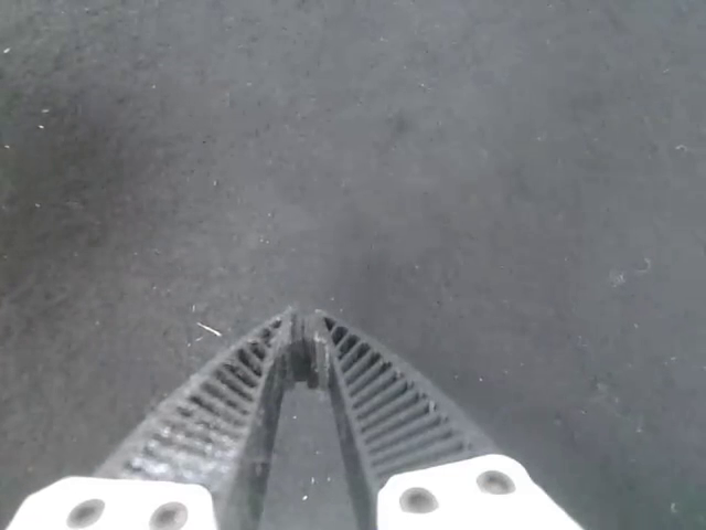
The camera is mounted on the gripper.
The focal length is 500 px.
How much distance separates the camera from the spot at 253,124? Round it. 18 centimetres
Is the spot at 619,215 more remote from the camera than the spot at 502,509? (Y/N) Y
What's the z-distance of the spot at 605,106 from the camera? Round it. 17 centimetres
Tell me if the spot at 487,273 is nearer to the camera than 7.8 centimetres. (Y/N) N
The spot at 210,62 — depth? Round it. 18 centimetres
